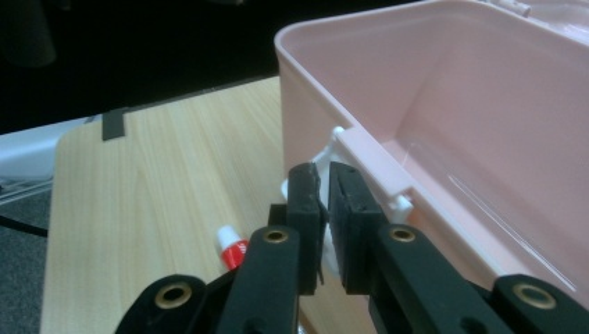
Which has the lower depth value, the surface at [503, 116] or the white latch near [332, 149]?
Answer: white latch near [332, 149]
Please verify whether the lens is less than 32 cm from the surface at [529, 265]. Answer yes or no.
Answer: Yes
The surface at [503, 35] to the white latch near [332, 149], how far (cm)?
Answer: 18.0
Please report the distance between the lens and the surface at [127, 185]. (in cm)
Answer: 25.6
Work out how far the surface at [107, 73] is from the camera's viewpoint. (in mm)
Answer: 428
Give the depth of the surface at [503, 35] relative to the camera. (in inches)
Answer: 7.9
